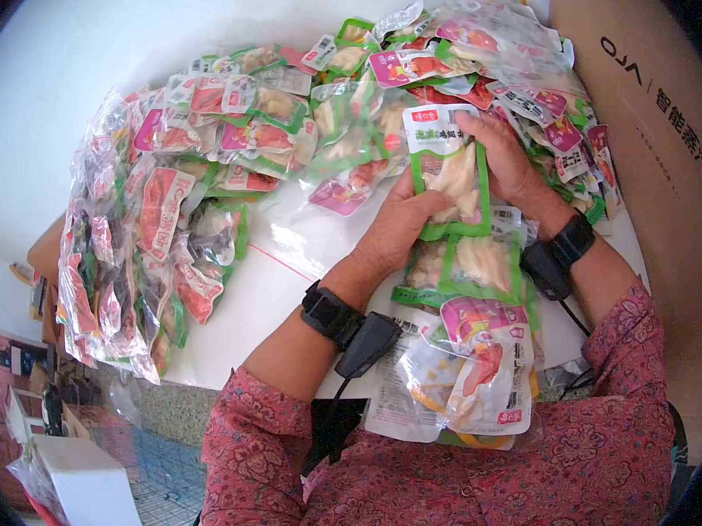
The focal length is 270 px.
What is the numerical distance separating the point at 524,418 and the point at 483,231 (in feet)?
0.62

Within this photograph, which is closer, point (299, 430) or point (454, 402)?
point (454, 402)

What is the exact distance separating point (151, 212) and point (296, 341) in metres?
0.29

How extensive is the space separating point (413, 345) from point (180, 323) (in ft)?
0.99

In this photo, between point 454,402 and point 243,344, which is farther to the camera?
point 243,344

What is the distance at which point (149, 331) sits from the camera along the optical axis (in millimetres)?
287

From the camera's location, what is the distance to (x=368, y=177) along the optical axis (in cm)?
33.2

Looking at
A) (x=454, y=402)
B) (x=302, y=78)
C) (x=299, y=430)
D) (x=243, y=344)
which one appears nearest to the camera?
(x=454, y=402)

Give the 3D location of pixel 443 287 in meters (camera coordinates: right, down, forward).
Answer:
(0.083, 0.022, 0.230)

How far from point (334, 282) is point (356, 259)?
0.03m

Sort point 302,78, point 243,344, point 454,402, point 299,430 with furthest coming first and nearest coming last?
point 302,78 → point 243,344 → point 299,430 → point 454,402

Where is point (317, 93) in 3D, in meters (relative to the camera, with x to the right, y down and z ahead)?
(-0.056, -0.293, 0.397)

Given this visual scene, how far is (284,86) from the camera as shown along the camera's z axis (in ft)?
1.27

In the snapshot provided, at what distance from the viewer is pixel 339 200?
333mm

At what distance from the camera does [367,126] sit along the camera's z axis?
1.115 feet

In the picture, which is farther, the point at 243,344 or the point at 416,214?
the point at 243,344

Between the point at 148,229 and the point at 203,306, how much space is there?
148mm

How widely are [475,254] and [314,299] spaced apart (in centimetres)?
16.1

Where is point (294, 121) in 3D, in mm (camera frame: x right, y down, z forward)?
(-81, -205, 346)

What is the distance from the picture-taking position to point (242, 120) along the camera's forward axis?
1.000ft

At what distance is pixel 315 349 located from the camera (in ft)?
0.79

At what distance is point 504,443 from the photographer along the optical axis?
0.18 m

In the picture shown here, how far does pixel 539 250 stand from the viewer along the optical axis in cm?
23.9
